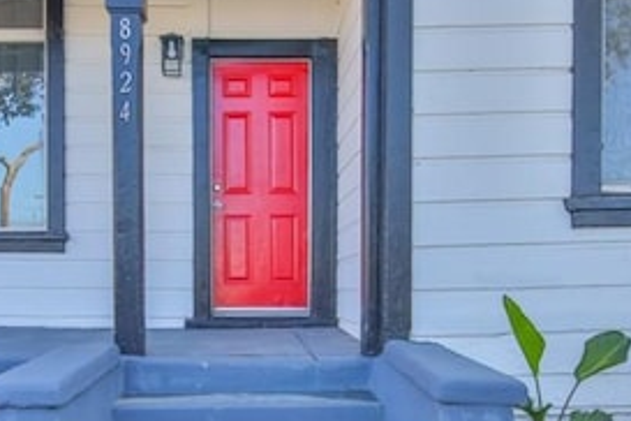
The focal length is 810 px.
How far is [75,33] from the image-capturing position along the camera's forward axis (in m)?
5.81

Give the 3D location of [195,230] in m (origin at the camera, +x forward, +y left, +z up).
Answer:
(5.74, 0.87, -0.15)

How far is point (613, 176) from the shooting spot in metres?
4.54

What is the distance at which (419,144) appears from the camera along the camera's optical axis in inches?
172

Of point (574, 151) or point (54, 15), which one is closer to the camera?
point (574, 151)

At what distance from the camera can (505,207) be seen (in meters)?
4.40

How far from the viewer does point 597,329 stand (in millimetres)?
4418

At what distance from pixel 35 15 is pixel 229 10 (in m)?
1.42

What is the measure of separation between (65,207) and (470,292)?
9.76 ft

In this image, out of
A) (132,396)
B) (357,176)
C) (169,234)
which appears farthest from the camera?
(169,234)

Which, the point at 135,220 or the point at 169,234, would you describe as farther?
the point at 169,234

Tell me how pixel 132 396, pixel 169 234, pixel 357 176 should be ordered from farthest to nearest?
pixel 169 234 > pixel 357 176 > pixel 132 396

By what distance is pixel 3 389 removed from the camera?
2.93 meters

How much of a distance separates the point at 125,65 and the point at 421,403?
221 centimetres

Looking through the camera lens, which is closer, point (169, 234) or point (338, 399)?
point (338, 399)

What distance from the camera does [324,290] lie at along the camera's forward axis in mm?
5773

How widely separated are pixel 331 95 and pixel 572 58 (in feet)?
6.11

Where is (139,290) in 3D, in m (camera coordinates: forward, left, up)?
(4.11, 0.92, -0.42)

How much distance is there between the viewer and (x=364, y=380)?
4124 millimetres

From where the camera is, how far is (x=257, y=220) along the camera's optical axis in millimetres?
5842

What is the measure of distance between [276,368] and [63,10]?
3245mm

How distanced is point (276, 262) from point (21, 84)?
7.48ft

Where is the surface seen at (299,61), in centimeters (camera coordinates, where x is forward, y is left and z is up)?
(592, 13, 105)
